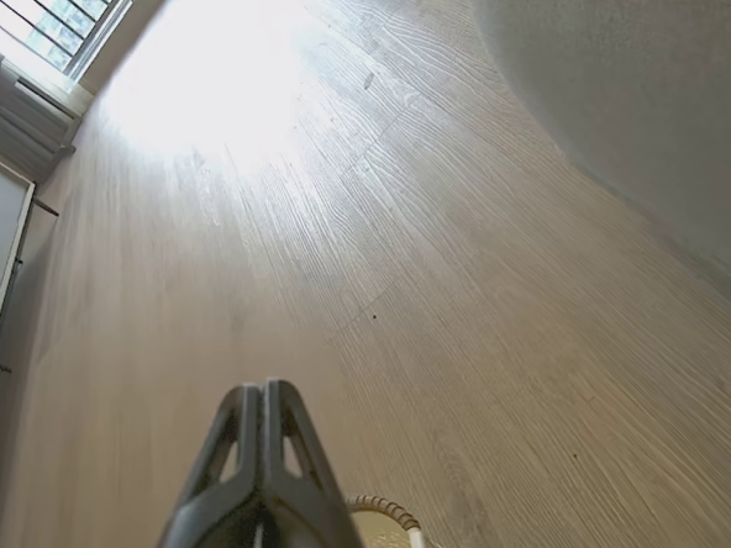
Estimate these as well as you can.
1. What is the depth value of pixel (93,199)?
About 226.0 centimeters.
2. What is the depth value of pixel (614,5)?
About 29.4 centimeters.
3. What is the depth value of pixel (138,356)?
About 125.6 centimeters.
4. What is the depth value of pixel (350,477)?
About 69.4 centimeters.
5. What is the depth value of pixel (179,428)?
About 99.1 centimeters.
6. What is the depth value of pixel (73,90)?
About 342.1 centimeters.
